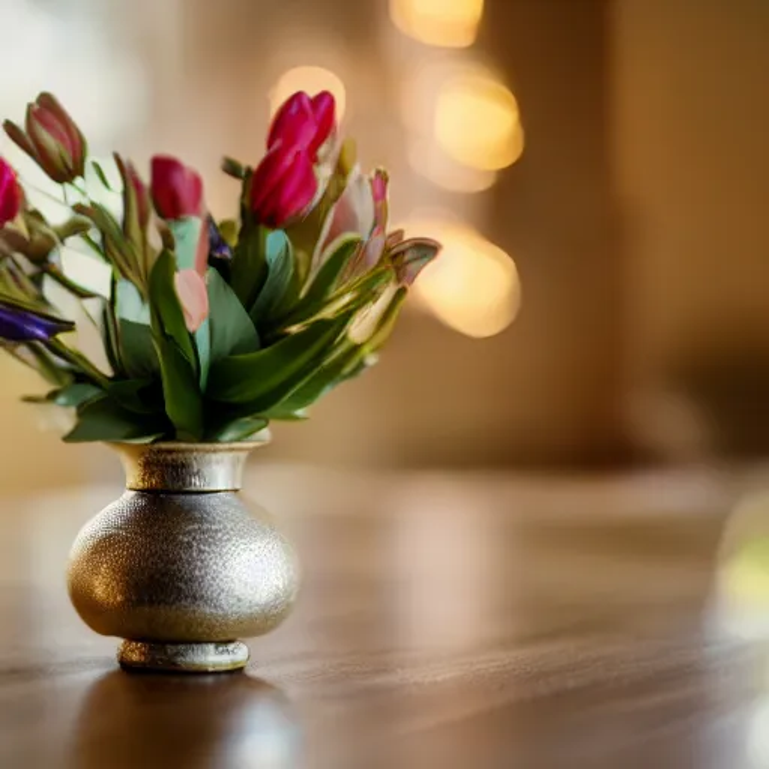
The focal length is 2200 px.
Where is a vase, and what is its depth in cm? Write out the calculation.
Pixel: (182, 560)
Opposite edges: (179, 669), (185, 443)
Apparent span = sqrt((185 - 179)**2 + (669 - 443)**2) = 226 px
Actual span ~ 13.7 cm
Distance from the camera = focal length * actual span / apparent span = 2200 * 13.7 / 226 = 133.4 cm
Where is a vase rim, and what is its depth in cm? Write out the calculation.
Pixel: (194, 445)
Opposite edges: (107, 445), (269, 442)
Apparent span = sqrt((269 - 107)**2 + (445 - 442)**2) = 162 px
Actual span ~ 9.9 cm
Distance from the camera = focal length * actual span / apparent span = 2200 * 9.9 / 162 = 134.4 cm
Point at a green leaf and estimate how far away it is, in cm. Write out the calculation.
Pixel: (174, 352)
Opposite edges: (161, 254), (189, 439)
Apparent span = sqrt((189 - 161)**2 + (439 - 254)**2) = 187 px
Actual span ~ 11.0 cm
Distance from the camera = focal length * actual span / apparent span = 2200 * 11.0 / 187 = 129.4 cm
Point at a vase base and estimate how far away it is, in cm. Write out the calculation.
Pixel: (183, 657)
Opposite edges: (117, 655), (247, 657)
Apparent span = sqrt((247 - 117)**2 + (657 - 655)**2) = 130 px
Actual span ~ 8.0 cm
Distance from the camera = focal length * actual span / apparent span = 2200 * 8.0 / 130 = 135.4 cm
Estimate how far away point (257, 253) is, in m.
1.31
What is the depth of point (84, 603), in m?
1.34
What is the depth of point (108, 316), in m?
1.33
